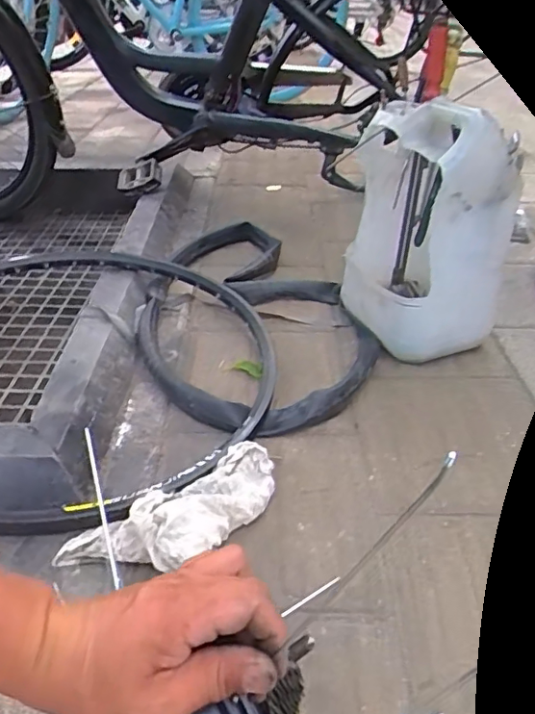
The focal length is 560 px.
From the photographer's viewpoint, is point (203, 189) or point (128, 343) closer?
point (128, 343)

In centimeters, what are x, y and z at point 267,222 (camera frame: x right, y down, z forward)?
(-0.1, -30.0, 125.0)

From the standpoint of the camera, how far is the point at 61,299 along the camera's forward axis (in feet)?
3.559

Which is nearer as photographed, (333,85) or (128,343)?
(128,343)

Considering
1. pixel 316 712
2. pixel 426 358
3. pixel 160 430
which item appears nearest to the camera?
pixel 316 712

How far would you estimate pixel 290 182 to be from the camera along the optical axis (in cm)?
157.1

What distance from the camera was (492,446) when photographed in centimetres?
69.0

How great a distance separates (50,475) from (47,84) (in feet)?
3.072

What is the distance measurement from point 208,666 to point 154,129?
1930 mm

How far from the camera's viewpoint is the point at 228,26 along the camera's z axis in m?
2.060

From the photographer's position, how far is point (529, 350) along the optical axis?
0.861m

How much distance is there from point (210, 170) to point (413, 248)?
89.0 centimetres

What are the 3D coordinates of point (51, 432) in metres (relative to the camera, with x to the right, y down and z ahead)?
(-0.256, 0.090, 0.663)

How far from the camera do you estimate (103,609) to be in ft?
1.014

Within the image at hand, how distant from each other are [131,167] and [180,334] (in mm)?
631

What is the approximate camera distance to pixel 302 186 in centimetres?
155.2

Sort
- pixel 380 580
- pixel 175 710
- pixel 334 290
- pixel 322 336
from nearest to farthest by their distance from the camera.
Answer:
1. pixel 175 710
2. pixel 380 580
3. pixel 322 336
4. pixel 334 290

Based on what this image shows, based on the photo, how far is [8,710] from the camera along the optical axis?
18.16 inches

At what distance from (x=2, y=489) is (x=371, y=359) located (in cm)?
51.0

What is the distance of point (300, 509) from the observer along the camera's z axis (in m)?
0.619

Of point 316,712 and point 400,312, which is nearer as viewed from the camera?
point 316,712

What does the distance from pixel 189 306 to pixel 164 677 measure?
0.729 meters

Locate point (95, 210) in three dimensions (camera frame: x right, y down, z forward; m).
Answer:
(-0.449, -0.384, 1.463)
